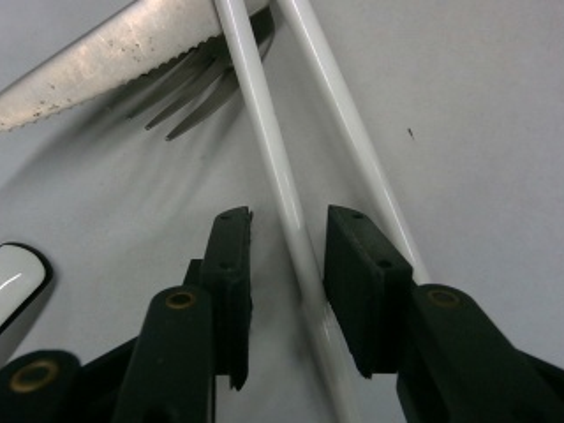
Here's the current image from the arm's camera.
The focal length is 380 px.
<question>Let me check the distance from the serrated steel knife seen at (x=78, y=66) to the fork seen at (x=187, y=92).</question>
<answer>Around 3.1cm.</answer>
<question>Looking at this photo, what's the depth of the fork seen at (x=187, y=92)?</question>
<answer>Around 11.4cm.</answer>
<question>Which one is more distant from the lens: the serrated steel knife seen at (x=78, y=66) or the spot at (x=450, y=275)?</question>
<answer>The spot at (x=450, y=275).</answer>
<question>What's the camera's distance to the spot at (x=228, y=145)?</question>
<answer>Around 11.5cm.</answer>
